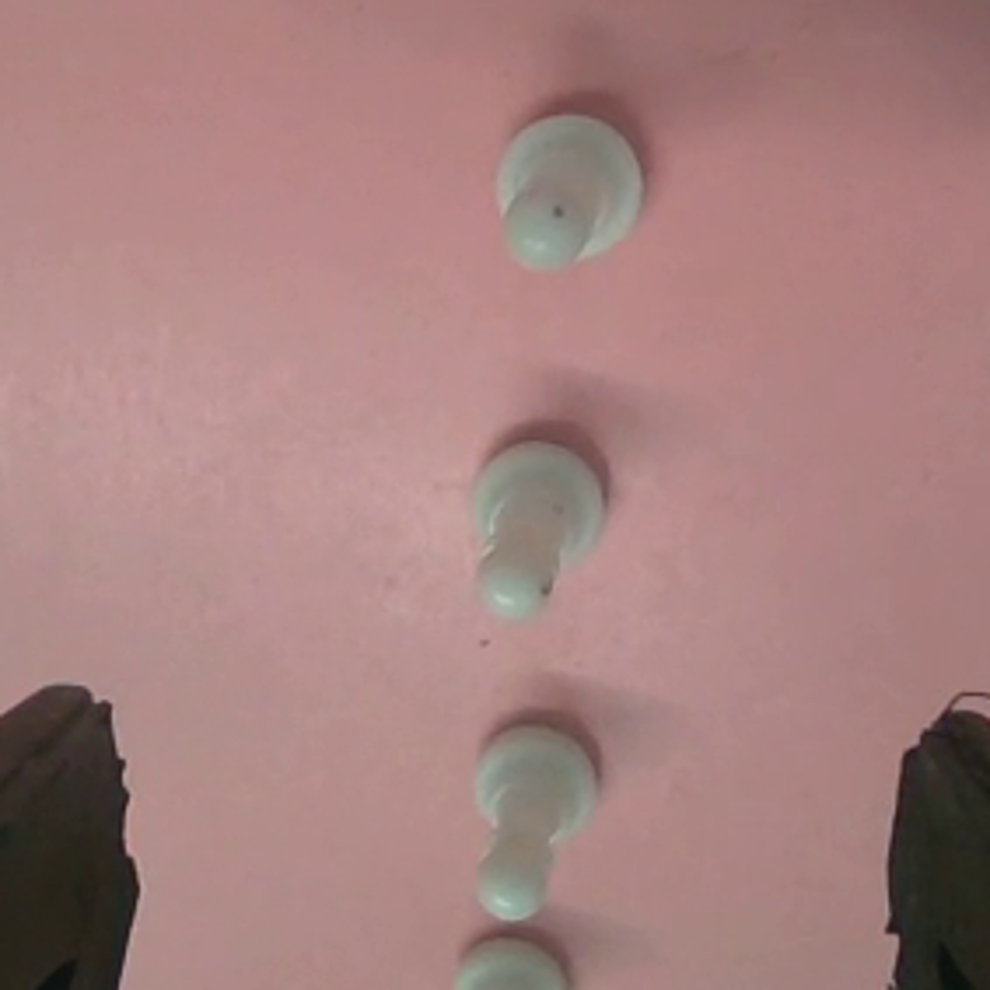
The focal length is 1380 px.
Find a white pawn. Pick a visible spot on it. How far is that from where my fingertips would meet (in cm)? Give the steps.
Where the fingertips would meet: pixel (520, 780), depth ≈ 9.5 cm
White pawn: pixel (540, 778), depth ≈ 17.2 cm
Forward = object depth - fingertip depth = 17.2 - 9.5 = 7.7 cm
Right of the fingertips ≈ 0.3 cm
Down from the fingertips ≈ 2.7 cm
Total distance = sqrt(forward^2 + right^2 + down^2) = sqrt(7.7^2 + 0.3^2 + 2.7^2) = 8.2 cm
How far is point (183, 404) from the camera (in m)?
0.170
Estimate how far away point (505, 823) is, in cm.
16.6
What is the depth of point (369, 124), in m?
0.154
